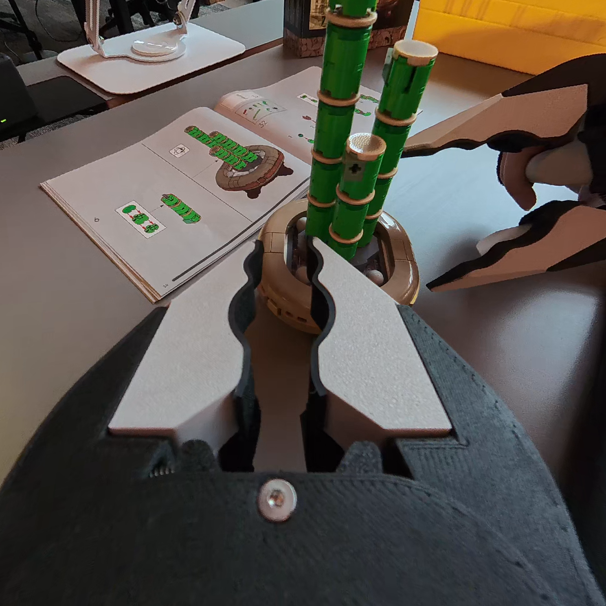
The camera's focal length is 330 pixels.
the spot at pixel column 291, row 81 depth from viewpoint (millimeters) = 415
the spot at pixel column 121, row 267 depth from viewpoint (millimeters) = 235
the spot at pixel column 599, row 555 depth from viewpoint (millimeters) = 159
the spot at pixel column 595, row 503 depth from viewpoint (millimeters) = 172
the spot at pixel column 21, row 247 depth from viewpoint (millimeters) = 237
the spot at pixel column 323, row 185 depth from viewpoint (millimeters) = 156
